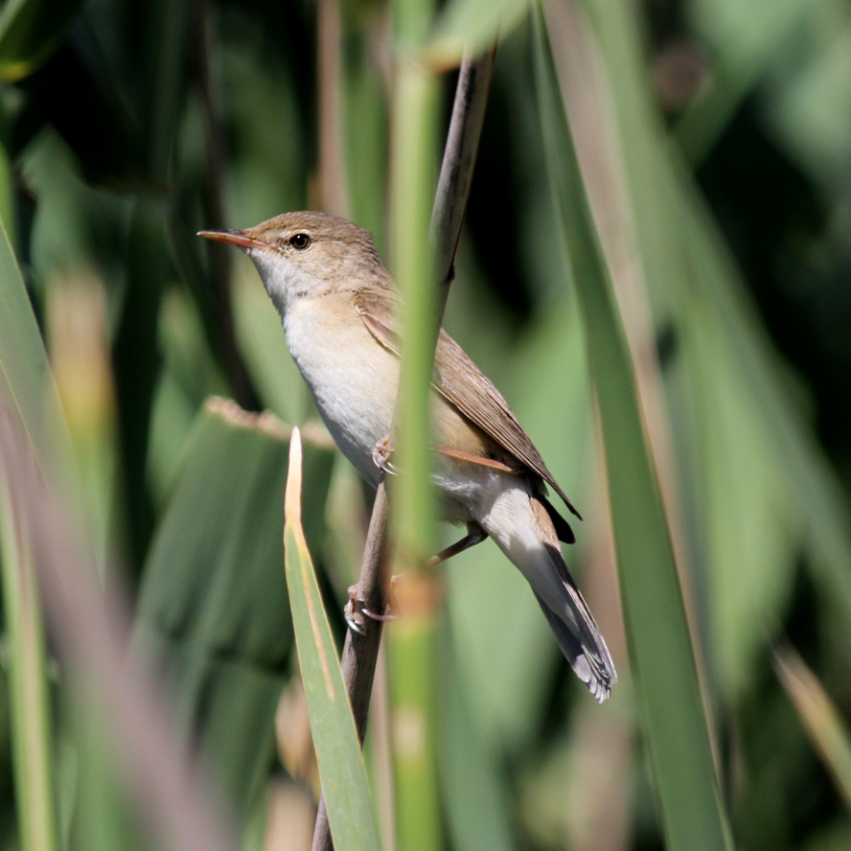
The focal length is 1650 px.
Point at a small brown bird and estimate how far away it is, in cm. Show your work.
Location: (463, 411)
Edge pixels: (264, 221), (614, 678)
Span in pixels = sqrt((614 - 264)**2 + (678 - 221)**2) = 576 px
Physical span ~ 11.6 cm
Depth = focal length * physical span / span in pixels = 1650 * 11.6 / 576 = 33.2 cm
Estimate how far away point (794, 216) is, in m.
0.437
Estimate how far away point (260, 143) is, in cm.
40.2
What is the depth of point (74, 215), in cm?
36.4
